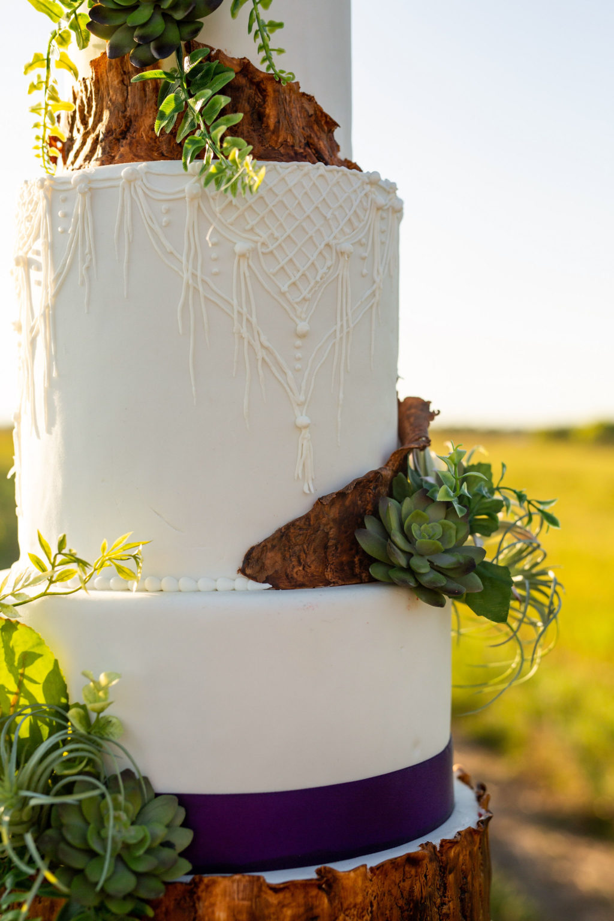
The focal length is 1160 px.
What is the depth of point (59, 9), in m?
0.69
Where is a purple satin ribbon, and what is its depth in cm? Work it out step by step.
Pixel: (318, 819)
Edges: (183, 852), (451, 794)
Span in pixels = √((451 − 183)² + (852 − 794)²) = 274 px
True span ≈ 15.5 cm
Distance = focal length × true span ÷ span in pixels = 1160 × 15.5 ÷ 274 = 65.6 cm
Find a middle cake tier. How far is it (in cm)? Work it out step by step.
Pixel: (276, 713)
Edges: (26, 617), (449, 768)
Span in pixels = √((449 − 26)² + (768 − 617)²) = 449 px
True span ≈ 25.4 cm
Distance = focal length × true span ÷ span in pixels = 1160 × 25.4 ÷ 449 = 65.6 cm
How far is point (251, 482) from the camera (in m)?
0.67
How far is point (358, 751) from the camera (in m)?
0.67
